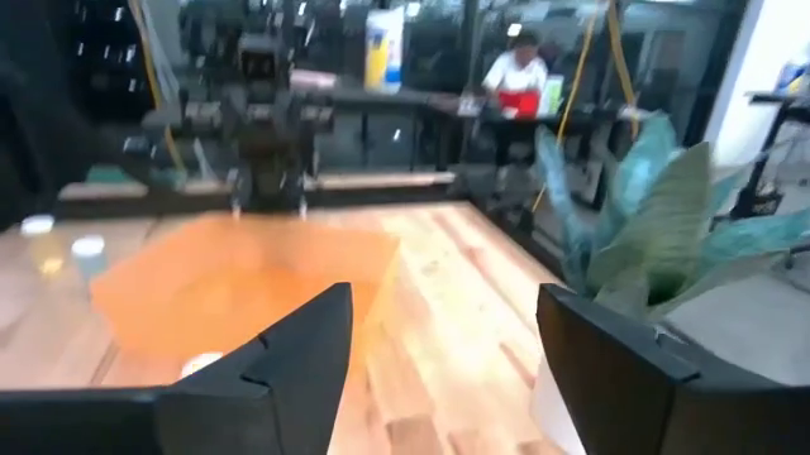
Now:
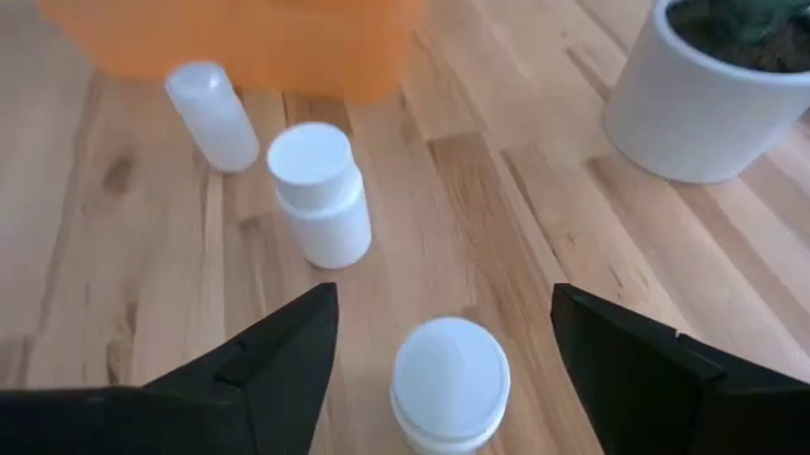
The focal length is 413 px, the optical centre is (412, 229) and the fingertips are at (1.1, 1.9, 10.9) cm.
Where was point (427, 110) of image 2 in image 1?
[388, 393]
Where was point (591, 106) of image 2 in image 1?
[521, 394]
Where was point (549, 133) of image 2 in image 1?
[489, 418]
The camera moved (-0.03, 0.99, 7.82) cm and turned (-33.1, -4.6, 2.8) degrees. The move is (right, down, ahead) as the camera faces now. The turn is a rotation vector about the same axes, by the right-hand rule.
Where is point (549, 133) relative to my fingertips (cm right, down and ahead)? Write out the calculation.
In image 1: (489, 418)
Lens distortion: small, but the parallax is too slight for a reliable depth
Depth by eye ≈ 27.3 cm
Right of the camera = (x - centre x) * depth / focal length = (549 - 412) * 27.3 / 413 = 9.1 cm
Down from the camera = (y - centre y) * depth / focal length = (133 - 229) * 27.3 / 413 = -6.3 cm
Offset = (right, down, depth) - fingertips = (9.1, -6.3, 27.3) - (1.1, 1.9, 10.9) = (8.0, -8.2, 16.4) cm
Between the fingers? no
